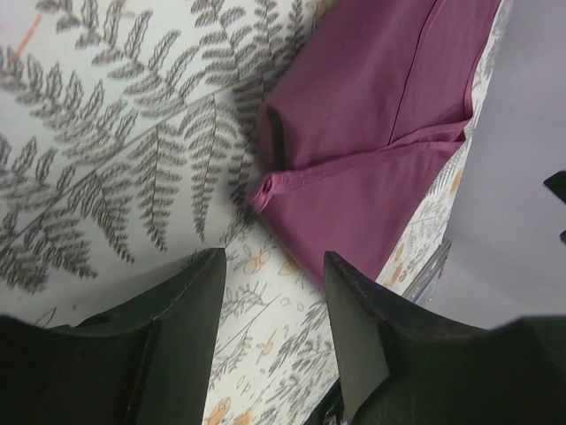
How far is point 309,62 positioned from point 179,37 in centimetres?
5.0

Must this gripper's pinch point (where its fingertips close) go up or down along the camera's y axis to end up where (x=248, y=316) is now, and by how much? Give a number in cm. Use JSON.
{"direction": "down", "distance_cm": 3.7}

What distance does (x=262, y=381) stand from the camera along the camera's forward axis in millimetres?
233

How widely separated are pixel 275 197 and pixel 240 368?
117 mm

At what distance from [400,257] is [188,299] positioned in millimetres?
344

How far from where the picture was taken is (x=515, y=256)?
21.39 inches

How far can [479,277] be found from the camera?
0.603 metres

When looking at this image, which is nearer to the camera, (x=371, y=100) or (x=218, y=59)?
(x=218, y=59)

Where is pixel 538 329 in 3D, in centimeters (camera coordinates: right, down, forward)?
(2.5, 1.1, 3.3)

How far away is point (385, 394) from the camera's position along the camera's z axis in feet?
0.219

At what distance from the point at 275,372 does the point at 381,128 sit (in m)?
0.180

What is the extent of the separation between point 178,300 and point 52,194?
0.145 feet

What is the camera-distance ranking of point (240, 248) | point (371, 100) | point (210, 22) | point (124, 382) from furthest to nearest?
point (371, 100) > point (240, 248) > point (210, 22) > point (124, 382)

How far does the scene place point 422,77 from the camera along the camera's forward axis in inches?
9.69

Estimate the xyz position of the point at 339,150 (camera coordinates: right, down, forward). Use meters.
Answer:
(0.033, -0.034, 0.183)

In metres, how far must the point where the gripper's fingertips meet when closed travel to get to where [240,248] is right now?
0.020

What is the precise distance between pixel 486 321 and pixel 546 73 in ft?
1.412

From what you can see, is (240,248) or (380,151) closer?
(240,248)

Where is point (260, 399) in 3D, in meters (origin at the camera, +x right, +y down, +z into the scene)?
(-0.011, 0.129, 0.241)

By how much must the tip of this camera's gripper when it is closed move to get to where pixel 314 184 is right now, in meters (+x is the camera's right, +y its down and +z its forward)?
(0.020, -0.033, 0.021)

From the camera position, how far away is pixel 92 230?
10.4 centimetres

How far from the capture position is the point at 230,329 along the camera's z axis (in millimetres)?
181

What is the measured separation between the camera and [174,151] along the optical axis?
0.382 feet

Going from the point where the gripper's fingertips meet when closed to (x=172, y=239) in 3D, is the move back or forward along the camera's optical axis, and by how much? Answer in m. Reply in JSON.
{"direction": "back", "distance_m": 0.020}

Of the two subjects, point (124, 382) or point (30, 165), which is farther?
point (30, 165)

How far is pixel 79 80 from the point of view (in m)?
0.087

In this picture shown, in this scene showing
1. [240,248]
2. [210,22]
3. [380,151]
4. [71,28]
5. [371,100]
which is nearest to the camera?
[71,28]
